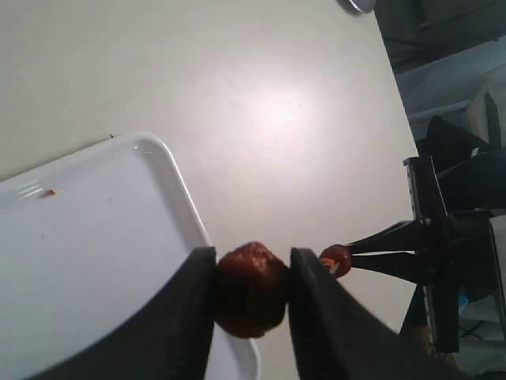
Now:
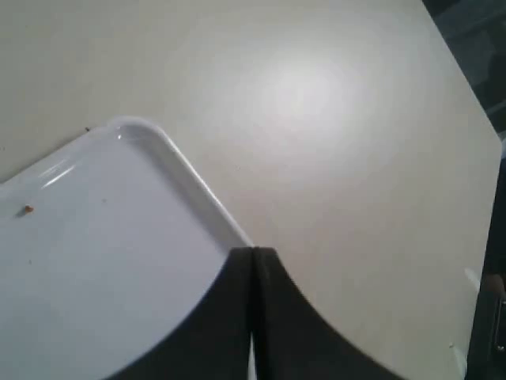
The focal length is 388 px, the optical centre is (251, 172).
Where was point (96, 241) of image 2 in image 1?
[98, 231]
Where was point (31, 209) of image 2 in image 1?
[53, 193]
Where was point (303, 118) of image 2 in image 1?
[281, 161]
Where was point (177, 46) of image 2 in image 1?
[192, 80]
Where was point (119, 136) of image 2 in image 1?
[136, 147]
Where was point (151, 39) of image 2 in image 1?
[173, 70]
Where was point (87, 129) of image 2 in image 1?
[111, 135]
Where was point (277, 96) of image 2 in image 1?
[264, 138]
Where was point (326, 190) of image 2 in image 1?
[288, 227]
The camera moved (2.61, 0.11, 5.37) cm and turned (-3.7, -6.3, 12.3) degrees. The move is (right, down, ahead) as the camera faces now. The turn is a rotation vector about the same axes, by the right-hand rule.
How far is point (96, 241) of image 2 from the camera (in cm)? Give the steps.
Match in image 1: (98, 231)
Lens distortion: small
With the camera's turn undone = (98, 231) rotated by (3.7, 6.3, -12.3) degrees = (159, 230)
Shift in x = 159 - 96 = 63 px
Pixels from centre = 159 - 251 = -92 px
Depth = (focal length * move right - pixels from centre * move ahead) / shift = (388 * 2.61 - (-92) * 5.37) / 63 = (1012.68 - (-494.04)) / 63 = 1506.72 / 63 = 23.9 cm
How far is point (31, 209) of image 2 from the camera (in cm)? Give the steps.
Match in image 1: (53, 193)
Lens distortion: small
With the camera's turn undone = (53, 193) rotated by (3.7, 6.3, -12.3) degrees = (110, 203)
Shift in x = 110 - 31 = 79 px
Pixels from centre = 110 - 251 = -141 px
Depth = (focal length * move right - pixels from centre * move ahead) / shift = (388 * 2.61 - (-141) * 5.37) / 79 = (1012.68 - (-757.17)) / 79 = 1769.85 / 79 = 22.4 cm
